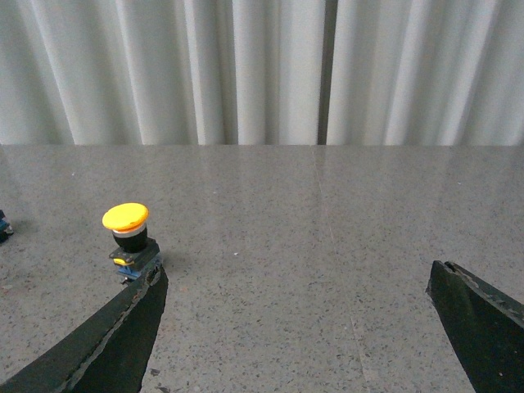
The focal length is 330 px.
Q1. fingers to the yellow button at x=124, y=217 how far
[inches] Answer in a sentence.
A1. Measured at the fingertips, my distance to the yellow button at x=124, y=217 is 9.0 in.

